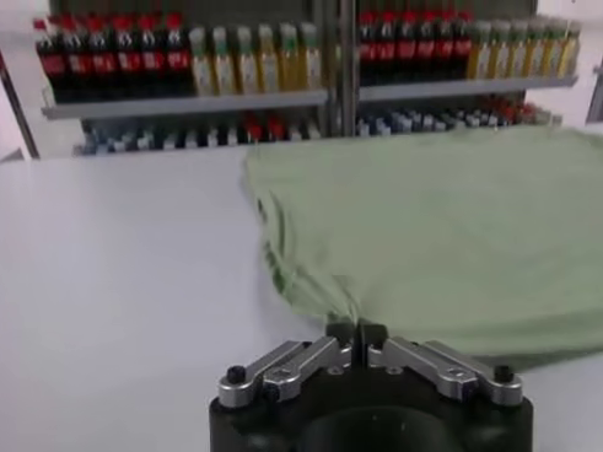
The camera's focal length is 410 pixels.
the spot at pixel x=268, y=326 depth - 27.8 centimeters
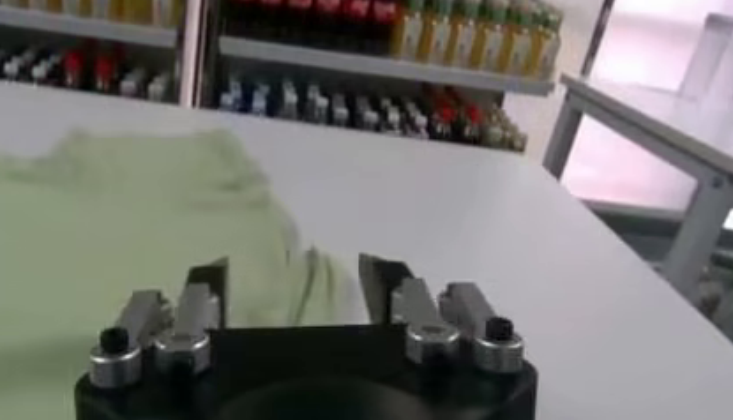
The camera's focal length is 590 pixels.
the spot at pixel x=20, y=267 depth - 35.2 centimeters
